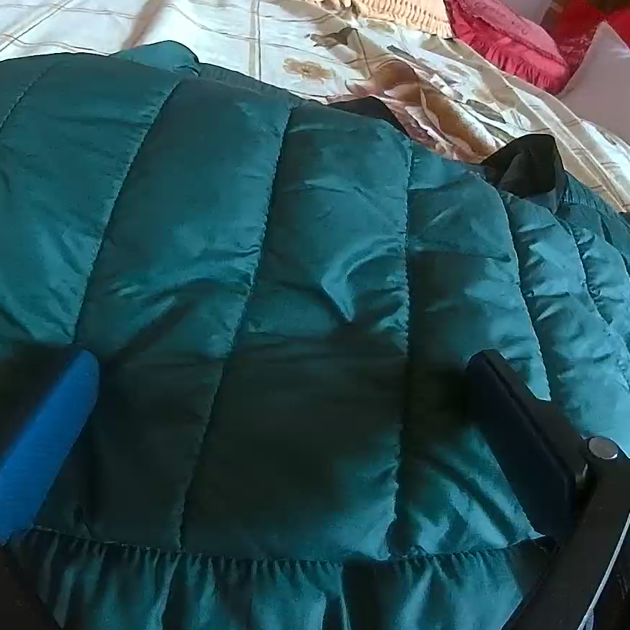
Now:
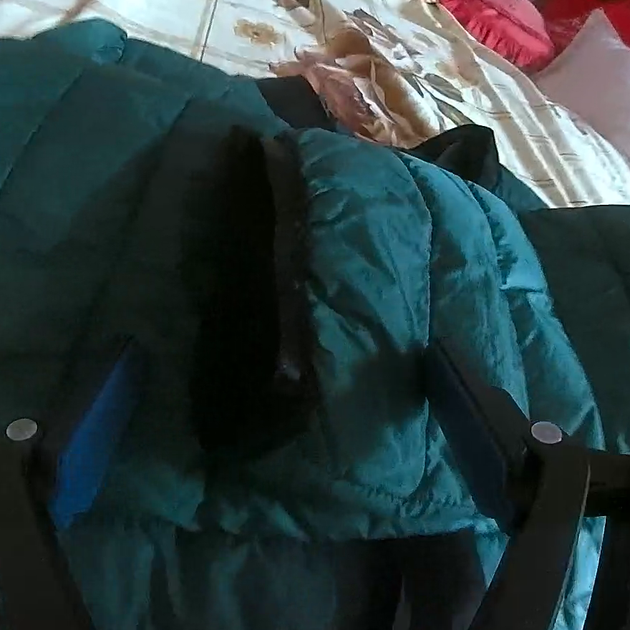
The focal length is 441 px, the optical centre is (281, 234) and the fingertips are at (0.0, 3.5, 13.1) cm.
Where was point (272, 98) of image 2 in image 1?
[361, 112]
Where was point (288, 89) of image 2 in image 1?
[366, 108]
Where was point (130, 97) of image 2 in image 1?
[236, 106]
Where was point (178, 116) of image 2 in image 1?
[287, 125]
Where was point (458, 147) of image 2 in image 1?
[523, 157]
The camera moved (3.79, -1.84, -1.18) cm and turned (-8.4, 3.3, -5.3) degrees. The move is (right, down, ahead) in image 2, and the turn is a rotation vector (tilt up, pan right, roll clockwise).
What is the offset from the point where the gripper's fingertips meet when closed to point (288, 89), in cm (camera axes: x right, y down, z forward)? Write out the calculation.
In image 1: (366, 108)
Lens distortion: small
Corrected for the turn = (366, 108) rotated by (8.4, -3.3, 5.3) degrees = (359, 44)
Disparity in x = 359 - 288 = 71 px
Pixels from centre = 359 - 281 = 78 px
Depth = (focal length · move right - pixels from centre · move ahead) / disparity = (441 · 3.79 - 78 · (-1.18)) / 71 = (1671.39 - (-92.04)) / 71 = 1763.43 / 71 = 24.8 cm
Right of the camera ≈ 0.5 cm
Down from the camera ≈ -8.5 cm
Offset = (right, down, depth) - fingertips = (0.5, -8.5, 24.8) - (0.0, 3.5, 13.1) = (0.5, -12.0, 11.7) cm
Between the fingers? no
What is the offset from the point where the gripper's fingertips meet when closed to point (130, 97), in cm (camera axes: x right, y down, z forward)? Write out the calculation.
In image 1: (236, 106)
Lens distortion: too large to triangulate
Depth ≈ 16.0 cm
Right of the camera ≈ -5.9 cm
Down from the camera ≈ -5.4 cm
Offset = (right, down, depth) - fingertips = (-5.9, -5.4, 16.0) - (0.0, 3.5, 13.1) = (-5.9, -8.9, 2.9) cm
Between the fingers? no
